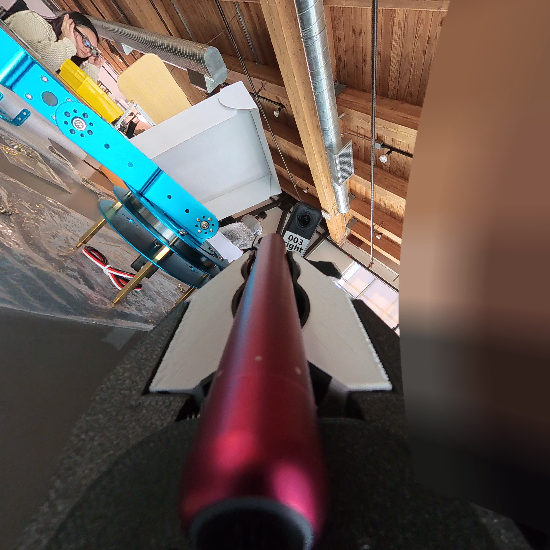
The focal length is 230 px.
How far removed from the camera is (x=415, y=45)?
2289 mm

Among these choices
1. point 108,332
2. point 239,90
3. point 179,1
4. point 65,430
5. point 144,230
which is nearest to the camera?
point 65,430

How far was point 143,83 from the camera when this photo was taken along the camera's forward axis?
106.2cm

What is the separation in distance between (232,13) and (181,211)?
5.546 metres

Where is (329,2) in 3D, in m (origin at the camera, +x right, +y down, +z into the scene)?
(0.541, -2.689, 2.276)

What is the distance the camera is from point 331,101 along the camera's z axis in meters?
2.878

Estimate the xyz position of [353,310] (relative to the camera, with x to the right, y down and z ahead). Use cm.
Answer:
(3.0, 1.4, 8.9)

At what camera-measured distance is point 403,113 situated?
2.764 meters

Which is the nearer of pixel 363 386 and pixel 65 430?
pixel 363 386

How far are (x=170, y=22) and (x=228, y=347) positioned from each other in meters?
7.652

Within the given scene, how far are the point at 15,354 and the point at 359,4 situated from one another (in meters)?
3.286

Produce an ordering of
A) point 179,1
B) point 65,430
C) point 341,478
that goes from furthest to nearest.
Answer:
point 179,1 > point 65,430 > point 341,478

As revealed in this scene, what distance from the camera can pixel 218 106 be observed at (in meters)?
0.479

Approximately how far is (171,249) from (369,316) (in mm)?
150

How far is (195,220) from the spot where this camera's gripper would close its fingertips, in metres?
0.093

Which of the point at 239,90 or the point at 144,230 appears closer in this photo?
the point at 144,230

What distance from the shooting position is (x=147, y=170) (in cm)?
18.0

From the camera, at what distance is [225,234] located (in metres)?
0.675

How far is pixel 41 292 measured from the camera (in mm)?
137

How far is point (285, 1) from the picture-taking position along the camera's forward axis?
7.515 feet

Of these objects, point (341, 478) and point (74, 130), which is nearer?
point (341, 478)

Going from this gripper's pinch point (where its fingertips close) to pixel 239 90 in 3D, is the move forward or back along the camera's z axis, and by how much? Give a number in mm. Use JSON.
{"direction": "forward", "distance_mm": 323}

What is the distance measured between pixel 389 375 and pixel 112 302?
7.68 inches

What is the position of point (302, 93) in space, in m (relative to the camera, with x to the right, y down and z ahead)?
(0.359, -2.387, 3.030)

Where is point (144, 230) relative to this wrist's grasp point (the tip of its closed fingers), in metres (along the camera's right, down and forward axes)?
(-0.103, -0.021, 0.030)

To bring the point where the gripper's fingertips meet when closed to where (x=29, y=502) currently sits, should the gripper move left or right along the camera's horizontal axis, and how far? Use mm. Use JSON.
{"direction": "left", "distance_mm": 77}

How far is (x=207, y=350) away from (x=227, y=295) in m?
0.027
